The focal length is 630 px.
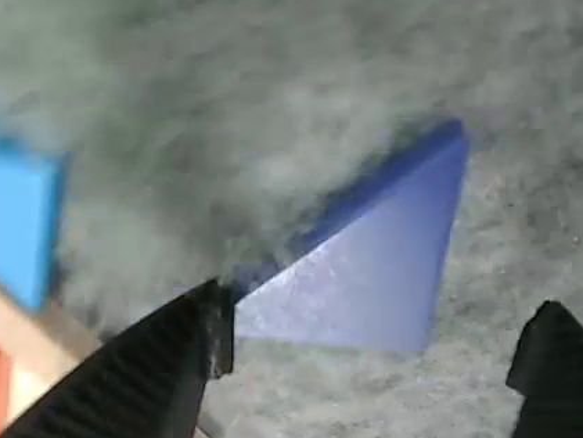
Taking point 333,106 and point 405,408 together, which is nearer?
point 333,106

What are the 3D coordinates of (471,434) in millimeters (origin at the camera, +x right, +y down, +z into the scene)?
(45, 54, 164)

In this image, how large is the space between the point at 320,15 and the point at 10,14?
46 mm

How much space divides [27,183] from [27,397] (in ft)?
0.201

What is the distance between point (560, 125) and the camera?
0.110 meters

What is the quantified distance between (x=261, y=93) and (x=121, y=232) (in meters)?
0.038

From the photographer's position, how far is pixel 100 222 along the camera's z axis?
11.5 centimetres

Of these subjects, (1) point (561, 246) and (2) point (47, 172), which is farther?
(1) point (561, 246)

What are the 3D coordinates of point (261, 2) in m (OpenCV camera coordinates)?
(-0.004, -0.032, 0.092)

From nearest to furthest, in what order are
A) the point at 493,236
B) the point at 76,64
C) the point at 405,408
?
1. the point at 76,64
2. the point at 493,236
3. the point at 405,408

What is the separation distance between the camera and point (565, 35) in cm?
10.0

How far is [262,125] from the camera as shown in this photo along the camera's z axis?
10.5 centimetres

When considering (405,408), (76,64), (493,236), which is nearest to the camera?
(76,64)

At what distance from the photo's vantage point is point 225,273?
0.409 feet

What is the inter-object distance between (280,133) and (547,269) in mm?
64

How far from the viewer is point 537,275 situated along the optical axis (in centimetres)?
13.2

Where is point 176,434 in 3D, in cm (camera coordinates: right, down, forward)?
(-1.8, 3.3, 9.8)

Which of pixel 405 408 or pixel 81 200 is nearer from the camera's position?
pixel 81 200

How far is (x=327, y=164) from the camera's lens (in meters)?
0.111

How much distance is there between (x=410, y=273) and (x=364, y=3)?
0.166ft

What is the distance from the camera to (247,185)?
11.2 centimetres

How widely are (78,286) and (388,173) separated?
65mm

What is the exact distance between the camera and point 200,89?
100 mm
